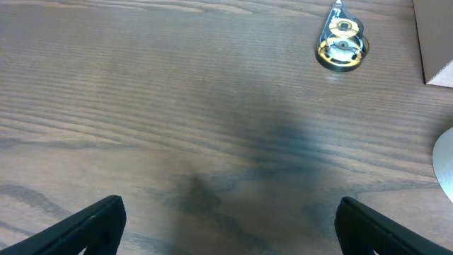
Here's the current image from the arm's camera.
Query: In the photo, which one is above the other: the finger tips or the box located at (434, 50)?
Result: In the photo, the box located at (434, 50) is above the finger tips.
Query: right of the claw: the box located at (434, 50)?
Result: yes
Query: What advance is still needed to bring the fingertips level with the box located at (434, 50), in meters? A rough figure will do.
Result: Close to 0.14 m.
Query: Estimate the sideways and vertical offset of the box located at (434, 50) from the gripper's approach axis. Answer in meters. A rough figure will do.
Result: It's 0.18 m to the right and 0.04 m up in the gripper's frame.
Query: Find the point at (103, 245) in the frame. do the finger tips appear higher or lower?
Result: The finger tips are higher in the frame.
